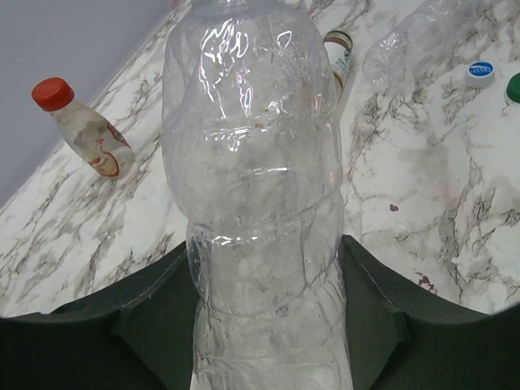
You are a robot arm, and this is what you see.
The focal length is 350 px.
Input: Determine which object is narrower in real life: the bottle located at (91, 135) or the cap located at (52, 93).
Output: cap
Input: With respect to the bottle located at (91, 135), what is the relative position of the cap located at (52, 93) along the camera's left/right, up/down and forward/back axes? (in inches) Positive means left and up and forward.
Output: (0.4, 1.5, -2.4)
